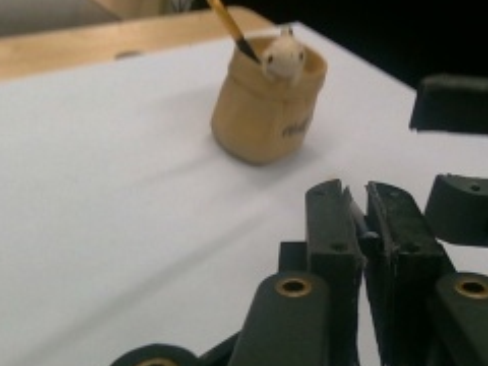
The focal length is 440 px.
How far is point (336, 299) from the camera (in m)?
0.080
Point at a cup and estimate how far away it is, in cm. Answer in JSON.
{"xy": [265, 106], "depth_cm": 32.3}
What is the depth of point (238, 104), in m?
0.329
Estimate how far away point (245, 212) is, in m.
0.314
